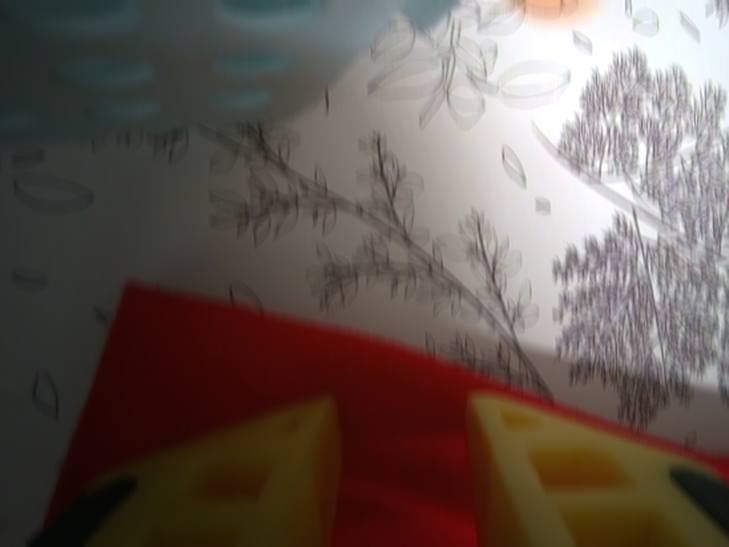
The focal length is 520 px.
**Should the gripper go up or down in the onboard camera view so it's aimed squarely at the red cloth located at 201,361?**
up

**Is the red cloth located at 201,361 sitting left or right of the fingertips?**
left

